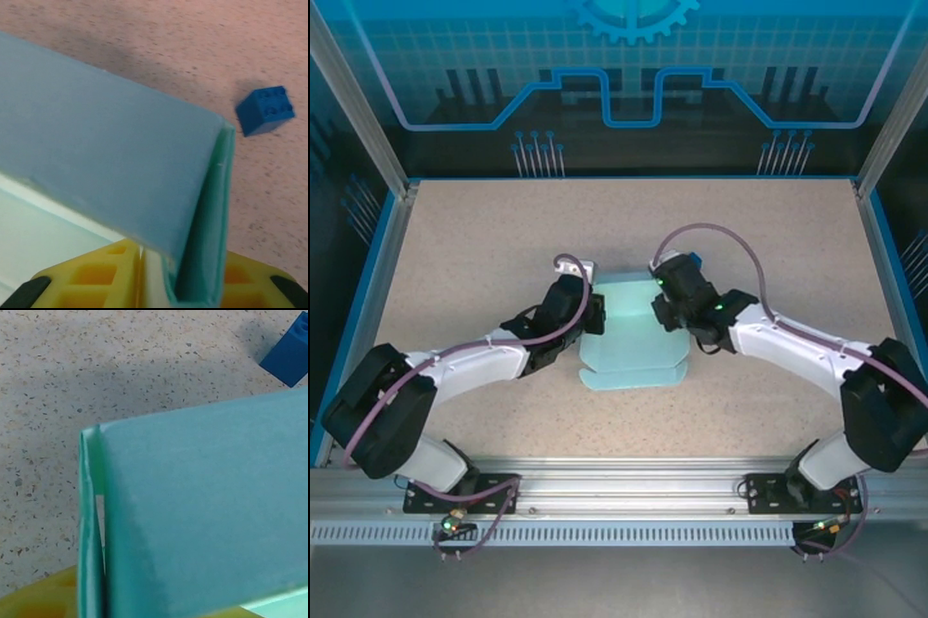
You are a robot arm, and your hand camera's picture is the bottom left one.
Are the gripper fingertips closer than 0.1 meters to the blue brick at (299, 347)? No.
